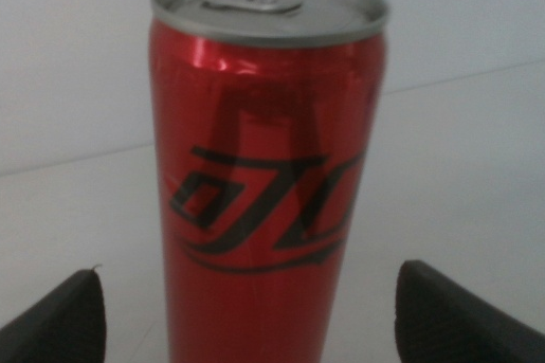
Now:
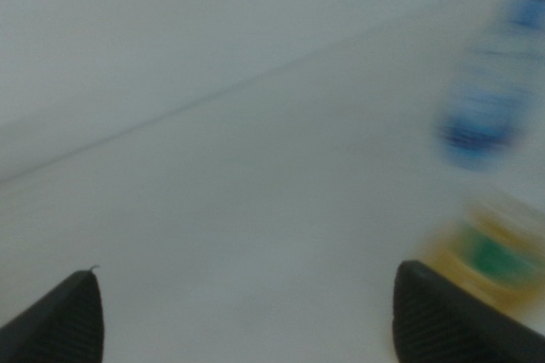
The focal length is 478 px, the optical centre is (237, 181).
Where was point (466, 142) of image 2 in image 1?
out of view
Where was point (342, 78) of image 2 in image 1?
[446, 134]
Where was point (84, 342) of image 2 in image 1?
on the gripper
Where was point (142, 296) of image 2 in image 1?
out of view
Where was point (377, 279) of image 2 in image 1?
out of view
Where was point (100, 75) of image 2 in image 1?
[87, 45]
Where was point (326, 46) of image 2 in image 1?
[408, 97]
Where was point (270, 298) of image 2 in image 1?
out of view
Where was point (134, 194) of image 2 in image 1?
[108, 252]
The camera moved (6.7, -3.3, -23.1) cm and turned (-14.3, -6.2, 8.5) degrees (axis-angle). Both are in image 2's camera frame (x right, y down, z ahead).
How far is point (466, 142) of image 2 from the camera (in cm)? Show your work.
In image 1: out of view, so can't triangulate
Estimated depth ≈ 42.7 cm
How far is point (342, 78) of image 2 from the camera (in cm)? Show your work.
In image 1: (446, 134)
Lens distortion: small
Corrected for the turn = (446, 134) rotated by (14.3, 6.2, -8.5) degrees = (508, -38)
Parallax in x = 508 − 342 = 166 px
Pixels from centre = 508 − 237 = 271 px
Depth = (focal length × move right − pixels from centre × move ahead) / parallax = (478 × 6.7 − 271 × (-23.1)) / 166 = (3202.6 − (-6260.1)) / 166 = 9462.7 / 166 = 57.0 cm
